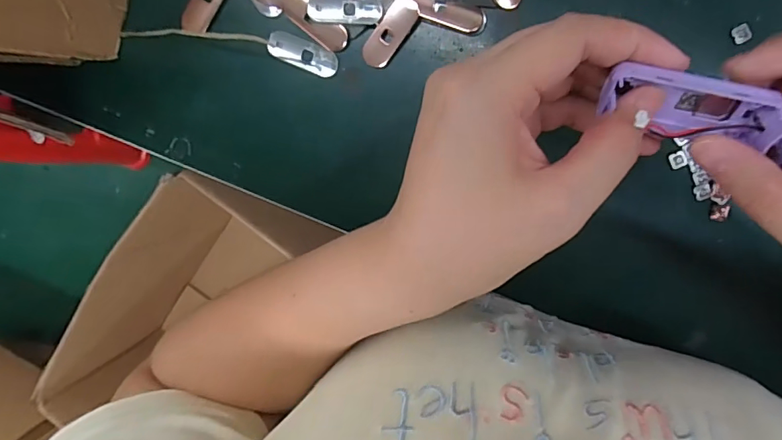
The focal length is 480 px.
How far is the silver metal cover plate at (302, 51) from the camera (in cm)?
32.7
